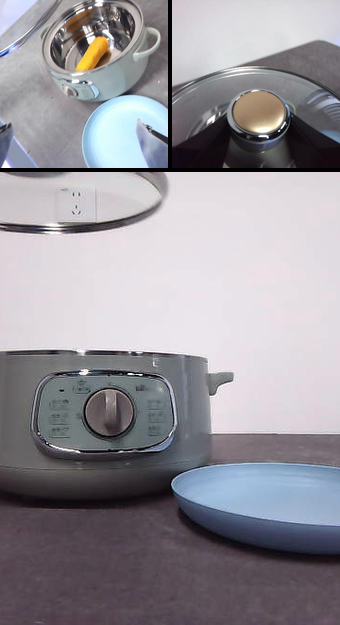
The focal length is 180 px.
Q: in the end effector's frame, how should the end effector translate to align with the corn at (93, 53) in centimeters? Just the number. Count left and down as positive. (-4.2, -0.3)
